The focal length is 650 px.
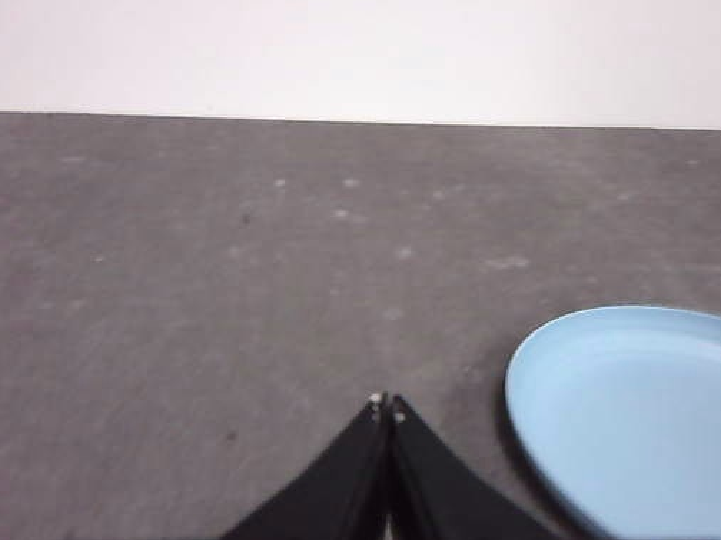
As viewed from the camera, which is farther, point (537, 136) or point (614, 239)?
point (537, 136)

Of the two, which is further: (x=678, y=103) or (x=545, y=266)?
(x=678, y=103)

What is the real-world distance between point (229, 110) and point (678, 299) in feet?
1.727

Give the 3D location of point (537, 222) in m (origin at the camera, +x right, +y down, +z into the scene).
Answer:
(0.149, -0.041, 0.544)

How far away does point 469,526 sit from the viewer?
81mm

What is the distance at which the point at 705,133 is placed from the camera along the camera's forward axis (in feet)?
2.702

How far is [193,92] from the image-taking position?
0.743 meters

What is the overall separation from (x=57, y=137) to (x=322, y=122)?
279 mm

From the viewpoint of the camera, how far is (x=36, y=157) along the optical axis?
0.608m

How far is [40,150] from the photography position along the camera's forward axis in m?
0.625

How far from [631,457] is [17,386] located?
0.297m

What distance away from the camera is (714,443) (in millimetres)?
308

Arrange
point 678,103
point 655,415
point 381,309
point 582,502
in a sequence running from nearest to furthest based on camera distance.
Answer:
point 582,502 → point 655,415 → point 381,309 → point 678,103

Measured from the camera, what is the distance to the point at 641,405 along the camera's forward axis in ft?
1.086

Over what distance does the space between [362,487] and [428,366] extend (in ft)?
0.879

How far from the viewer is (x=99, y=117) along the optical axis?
729 mm

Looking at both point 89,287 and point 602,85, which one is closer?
point 89,287

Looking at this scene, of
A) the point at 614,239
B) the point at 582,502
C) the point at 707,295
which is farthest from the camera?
the point at 614,239

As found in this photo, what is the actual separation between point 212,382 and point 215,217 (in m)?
0.207

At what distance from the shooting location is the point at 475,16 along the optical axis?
0.738 m

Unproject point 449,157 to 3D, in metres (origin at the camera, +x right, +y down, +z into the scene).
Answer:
(0.094, -0.118, 0.680)

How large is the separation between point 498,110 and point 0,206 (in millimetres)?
548

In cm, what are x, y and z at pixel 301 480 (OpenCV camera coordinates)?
(-0.9, 3.1, 9.4)
